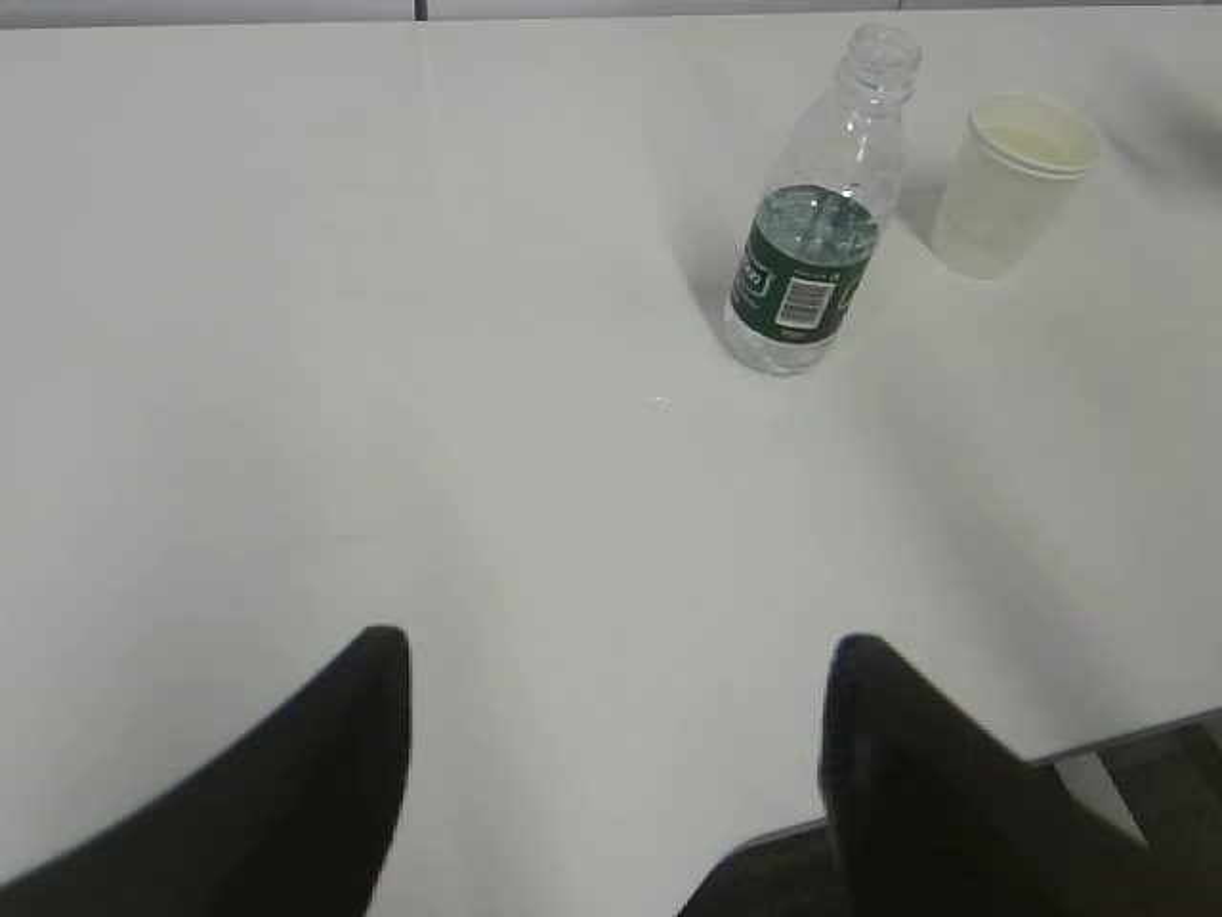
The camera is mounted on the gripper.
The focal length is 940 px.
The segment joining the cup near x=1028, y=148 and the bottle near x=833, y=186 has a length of 166 millimetres.
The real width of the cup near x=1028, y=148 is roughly 53 millimetres.
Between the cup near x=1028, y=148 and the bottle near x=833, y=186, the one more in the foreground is the bottle.
